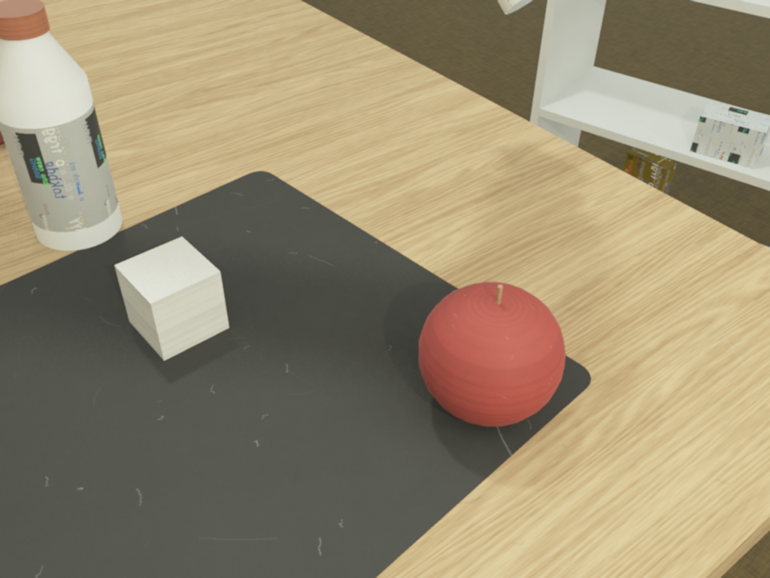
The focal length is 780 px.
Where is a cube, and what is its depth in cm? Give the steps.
Pixel: (173, 296)
Opposite edges: (154, 248), (194, 344)
Apparent size = √((194 − 154)² + (344 − 248)²) = 104 px
Actual size ≈ 5.9 cm
Depth = focal length × actual size ÷ apparent size = 780 × 5.9 ÷ 104 = 44.2 cm
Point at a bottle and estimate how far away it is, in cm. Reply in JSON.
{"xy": [53, 134], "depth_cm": 46.3}
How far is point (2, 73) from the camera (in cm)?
44.7
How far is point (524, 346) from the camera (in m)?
0.364
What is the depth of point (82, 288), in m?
0.486
